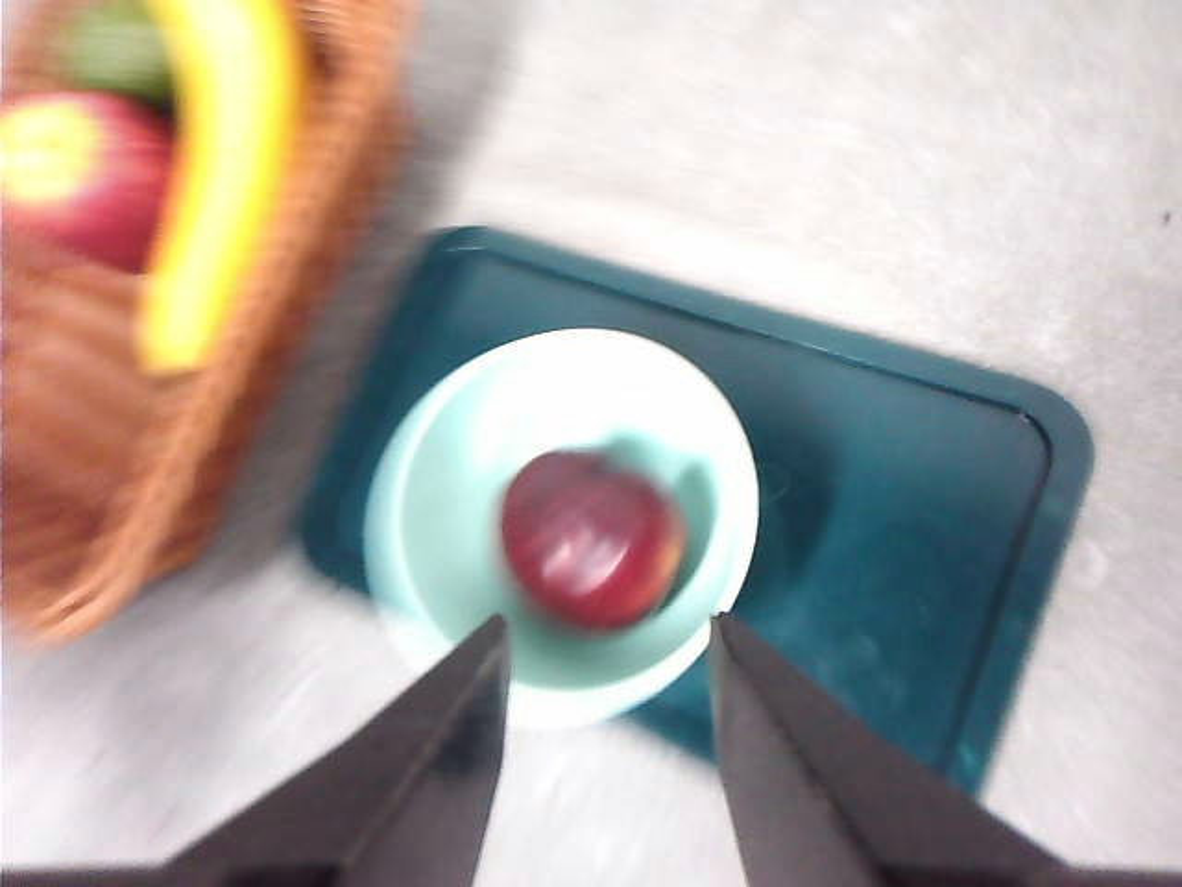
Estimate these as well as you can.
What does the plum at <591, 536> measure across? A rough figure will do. Roughly 2 in
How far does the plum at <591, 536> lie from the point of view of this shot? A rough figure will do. Roughly 10 in
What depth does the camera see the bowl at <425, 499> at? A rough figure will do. Roughly 11 in
